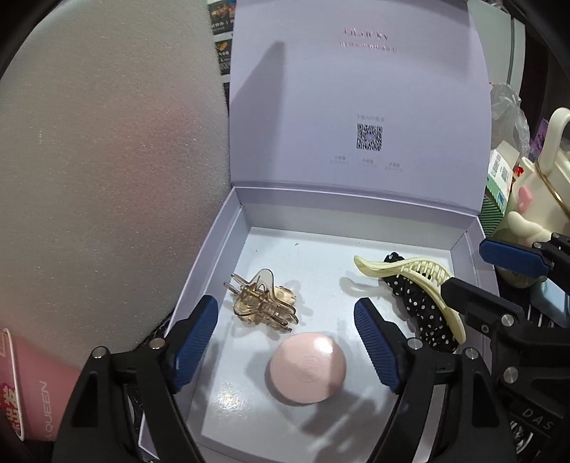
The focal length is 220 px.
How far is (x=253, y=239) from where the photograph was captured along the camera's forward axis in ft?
0.624

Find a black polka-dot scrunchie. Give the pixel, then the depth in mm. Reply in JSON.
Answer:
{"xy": [420, 310], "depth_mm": 114}

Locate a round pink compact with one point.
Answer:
[307,368]

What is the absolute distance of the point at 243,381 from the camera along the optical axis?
127 millimetres

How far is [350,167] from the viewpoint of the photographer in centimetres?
12.8

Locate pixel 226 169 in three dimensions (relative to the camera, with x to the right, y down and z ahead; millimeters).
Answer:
(-45, -56, 160)

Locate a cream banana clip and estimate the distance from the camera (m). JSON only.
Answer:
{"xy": [436, 292], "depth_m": 0.106}

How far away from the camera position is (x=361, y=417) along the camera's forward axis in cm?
10.3

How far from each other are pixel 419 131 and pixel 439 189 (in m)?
0.040

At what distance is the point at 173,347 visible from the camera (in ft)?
0.234

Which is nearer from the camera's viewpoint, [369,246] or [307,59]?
[307,59]

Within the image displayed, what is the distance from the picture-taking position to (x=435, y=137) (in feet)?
0.335

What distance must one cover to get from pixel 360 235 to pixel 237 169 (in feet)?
0.351

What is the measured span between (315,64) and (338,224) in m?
0.117

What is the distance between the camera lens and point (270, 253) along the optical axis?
0.594 feet

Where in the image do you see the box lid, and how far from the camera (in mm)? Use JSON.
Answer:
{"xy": [356, 89], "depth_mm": 105}

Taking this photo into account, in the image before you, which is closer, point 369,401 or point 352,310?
point 369,401

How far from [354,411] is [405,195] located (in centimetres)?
14.7

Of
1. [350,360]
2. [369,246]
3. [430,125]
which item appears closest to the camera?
[430,125]

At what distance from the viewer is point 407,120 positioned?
104mm

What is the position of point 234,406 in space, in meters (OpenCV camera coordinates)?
(-0.034, 0.114, 0.116)

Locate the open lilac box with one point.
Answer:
[210,256]
